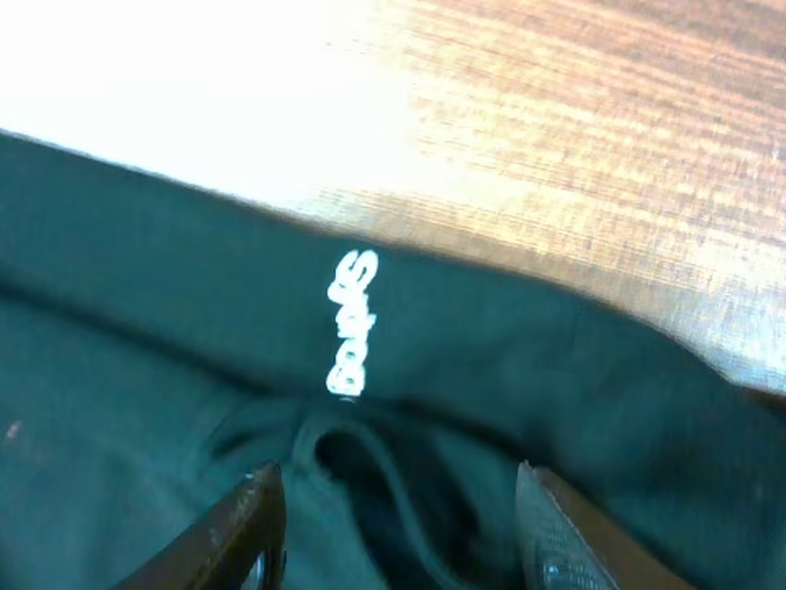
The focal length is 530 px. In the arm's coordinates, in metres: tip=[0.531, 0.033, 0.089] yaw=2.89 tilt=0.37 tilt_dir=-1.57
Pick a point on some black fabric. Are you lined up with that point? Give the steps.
Black fabric: pixel (117, 343)
Spot straight below the gripper: (437, 379)
Error right in the image ≈ -0.123 m
Error up in the image ≈ 0.008 m
Image right, in the arm's axes = (cos(yaw), sin(yaw)) = (cos(2.89), sin(2.89)) = (-0.969, 0.249)
Image up, in the arm's axes = (-sin(yaw), cos(yaw)) = (-0.249, -0.969)
Move = error right × image right + error up × image up = -0.123 × (-0.969, 0.249) + 0.008 × (-0.249, -0.969) = (0.117, -0.038) m
New position = tip + move = (0.531, 0.033) + (0.117, -0.038) = (0.648, -0.005) m
Length of the move = √(0.117² + (-0.038)²) = 0.123 m
Lined up (within 0.02 m)? 0.123 ≥ 0.02, so no
